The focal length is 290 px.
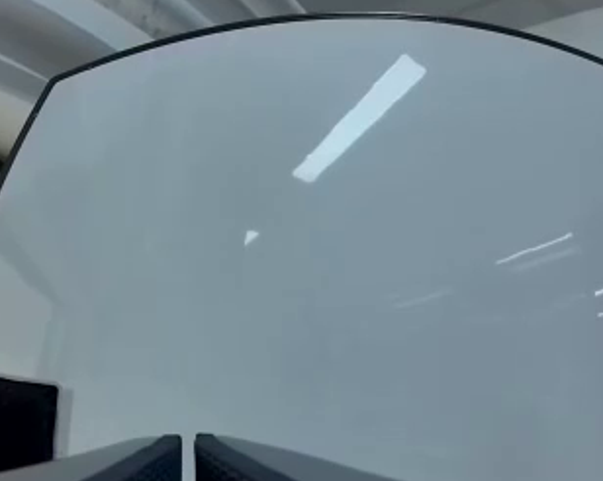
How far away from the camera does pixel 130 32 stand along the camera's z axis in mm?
605

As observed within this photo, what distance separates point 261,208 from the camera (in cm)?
25.3

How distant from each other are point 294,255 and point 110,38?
0.804 m

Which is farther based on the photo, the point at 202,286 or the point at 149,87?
the point at 149,87

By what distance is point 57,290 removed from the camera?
0.687ft

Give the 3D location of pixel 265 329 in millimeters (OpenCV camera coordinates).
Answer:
(-24, 64, 208)

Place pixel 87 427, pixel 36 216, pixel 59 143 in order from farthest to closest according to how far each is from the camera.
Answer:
pixel 59 143
pixel 36 216
pixel 87 427

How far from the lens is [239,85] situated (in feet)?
1.088

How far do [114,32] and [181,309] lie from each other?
79.7 cm

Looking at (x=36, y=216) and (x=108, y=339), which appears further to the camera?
(x=36, y=216)

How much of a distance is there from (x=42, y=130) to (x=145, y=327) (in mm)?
376

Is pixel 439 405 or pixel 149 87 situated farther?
pixel 149 87

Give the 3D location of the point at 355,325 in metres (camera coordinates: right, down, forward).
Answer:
(0.039, 0.058, 0.212)

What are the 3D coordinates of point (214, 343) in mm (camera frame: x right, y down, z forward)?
(-60, 75, 201)

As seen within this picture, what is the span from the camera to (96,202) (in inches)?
10.07

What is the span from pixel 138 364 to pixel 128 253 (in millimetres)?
101

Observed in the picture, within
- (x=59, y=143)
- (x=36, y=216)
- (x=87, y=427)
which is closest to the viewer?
(x=87, y=427)

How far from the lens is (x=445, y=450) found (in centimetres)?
17.7

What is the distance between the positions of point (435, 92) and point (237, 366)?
0.344 m

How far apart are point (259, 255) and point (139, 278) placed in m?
0.103

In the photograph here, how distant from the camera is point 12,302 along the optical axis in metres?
0.200

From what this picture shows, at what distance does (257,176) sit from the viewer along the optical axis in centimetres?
26.8

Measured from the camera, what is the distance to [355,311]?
216 millimetres
